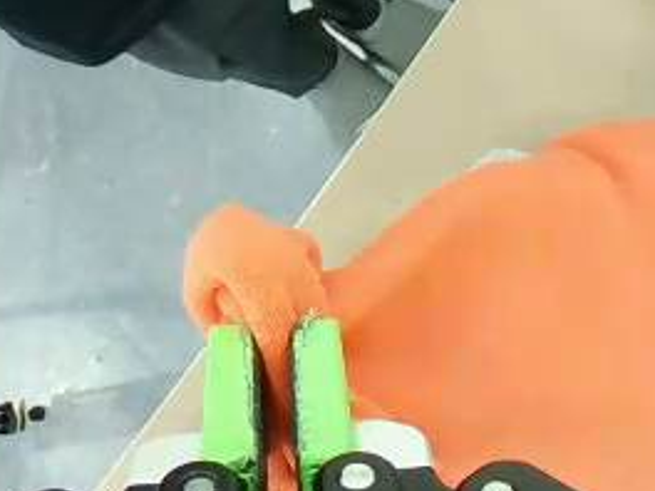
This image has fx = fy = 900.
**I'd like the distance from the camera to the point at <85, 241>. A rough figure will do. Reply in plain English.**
The point at <85, 241> has a depth from the camera of 1.7 m.

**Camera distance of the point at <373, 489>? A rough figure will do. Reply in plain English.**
The distance from the camera to the point at <373, 489> comes out to 0.1 m.

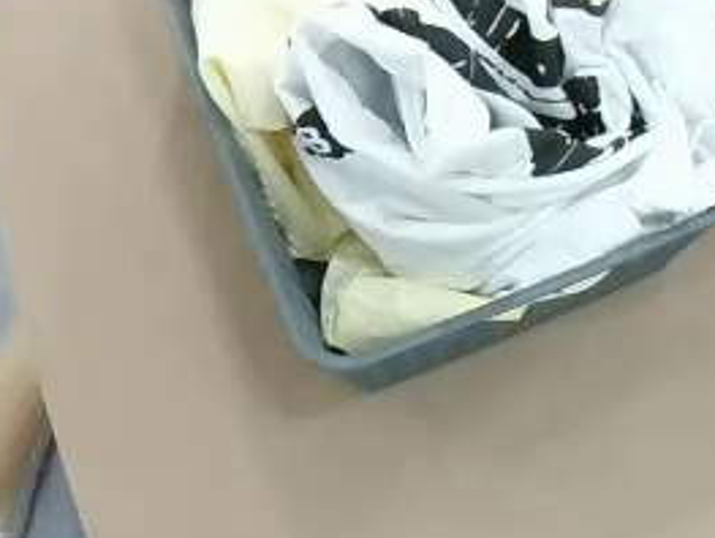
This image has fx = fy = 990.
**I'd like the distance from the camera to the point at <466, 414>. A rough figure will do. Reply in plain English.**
The point at <466, 414> has a depth from the camera of 0.5 m.

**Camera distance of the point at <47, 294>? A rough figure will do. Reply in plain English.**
The distance from the camera to the point at <47, 294> comes out to 0.5 m.

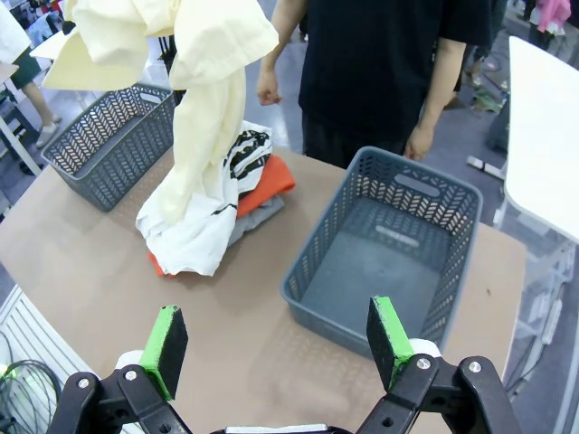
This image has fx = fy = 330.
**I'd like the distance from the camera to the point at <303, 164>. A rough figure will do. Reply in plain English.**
The point at <303, 164> has a depth from the camera of 0.7 m.

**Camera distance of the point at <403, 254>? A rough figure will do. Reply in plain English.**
The distance from the camera to the point at <403, 254> comes out to 0.6 m.

